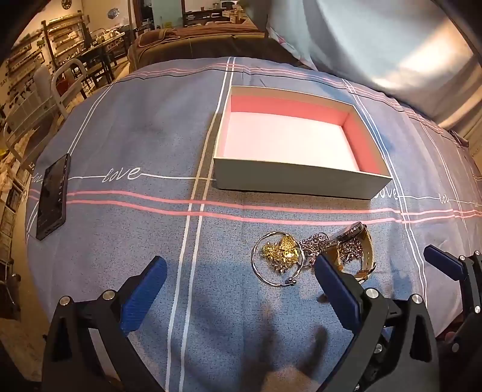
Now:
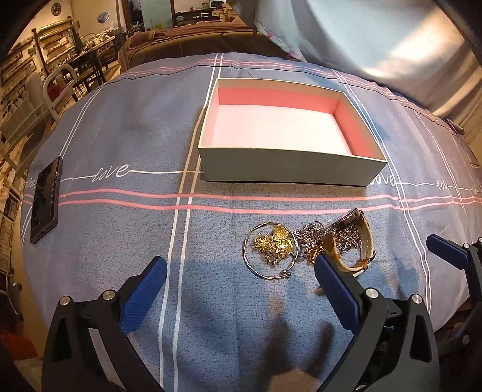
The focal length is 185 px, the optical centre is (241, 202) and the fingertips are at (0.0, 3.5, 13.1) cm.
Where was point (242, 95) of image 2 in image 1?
[255, 103]
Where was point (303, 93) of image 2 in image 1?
[314, 104]
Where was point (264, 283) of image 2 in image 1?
[271, 290]
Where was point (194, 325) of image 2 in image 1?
[202, 327]
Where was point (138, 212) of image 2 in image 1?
[150, 215]
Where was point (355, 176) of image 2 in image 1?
[361, 190]
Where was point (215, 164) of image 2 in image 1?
[229, 174]
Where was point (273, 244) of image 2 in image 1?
[281, 253]
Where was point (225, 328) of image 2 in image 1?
[233, 331]
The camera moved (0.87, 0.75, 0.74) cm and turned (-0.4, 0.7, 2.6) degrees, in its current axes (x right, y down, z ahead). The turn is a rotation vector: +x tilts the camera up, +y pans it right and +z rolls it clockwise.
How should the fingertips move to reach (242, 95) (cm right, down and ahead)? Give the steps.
Same point in image 1: (255, 103)
Lens distortion: too large to triangulate
Depth ≈ 24.3 cm
Right of the camera ≈ 0.3 cm
Down from the camera ≈ -16.1 cm
Offset = (right, down, depth) - fingertips = (0.3, -16.1, 24.3) - (0.0, 3.5, 13.1) = (0.3, -19.6, 11.2) cm
Between the fingers? no
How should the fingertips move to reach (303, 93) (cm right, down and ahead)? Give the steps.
Same point in image 1: (314, 104)
Lens distortion: too large to triangulate
Depth ≈ 23.4 cm
Right of the camera ≈ 9.5 cm
Down from the camera ≈ -16.5 cm
Offset = (right, down, depth) - fingertips = (9.5, -16.5, 23.4) - (0.0, 3.5, 13.1) = (9.5, -20.0, 10.3) cm
Between the fingers? no
